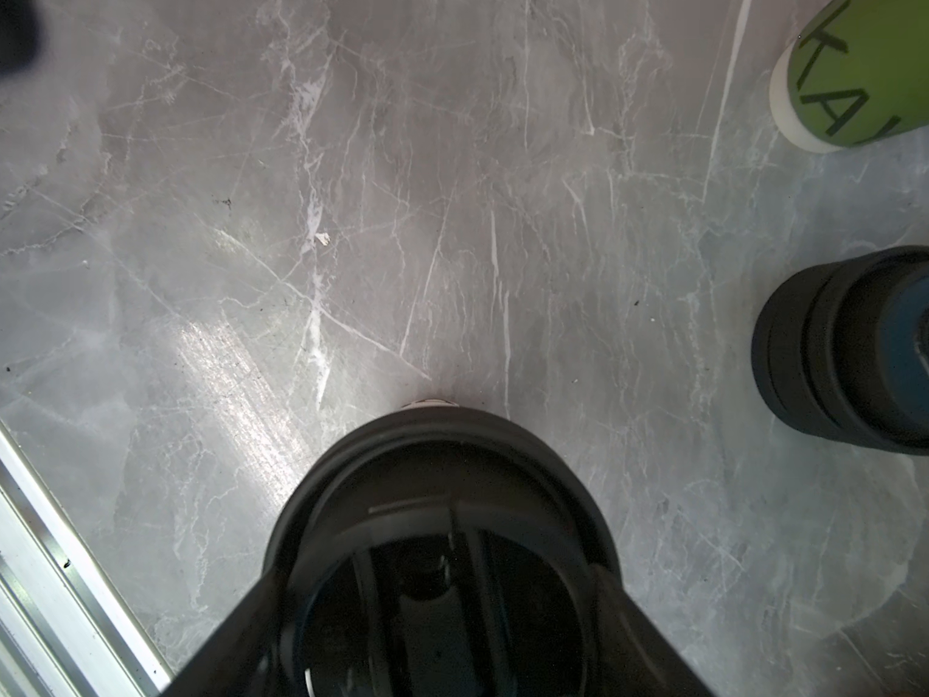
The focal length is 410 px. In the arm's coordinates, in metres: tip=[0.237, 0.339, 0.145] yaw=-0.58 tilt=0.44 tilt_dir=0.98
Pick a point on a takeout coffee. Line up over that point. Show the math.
Takeout coffee: at (436, 500)
Where the gripper would land: (433, 587)
Error right in the picture ≈ 0.001 m
Error up in the picture ≈ 0.024 m
Picture right, in the arm's axes = (cos(yaw), sin(yaw)) = (cos(-0.58), sin(-0.58)) = (0.836, -0.548)
Picture up, in the arm's axes = (-sin(yaw), cos(yaw)) = (0.548, 0.836)
Move = error right · picture right + error up · picture up = 0.001 · (0.836, -0.548) + 0.024 · (0.548, 0.836) = (0.014, 0.020) m
Target = tip + move = (0.237, 0.339) + (0.014, 0.020) = (0.251, 0.359) m
Length of the move = √(0.014² + 0.020²) = 0.024 m
Lined up to begin with (within 0.02 m)? 0.024 ≥ 0.02, so no
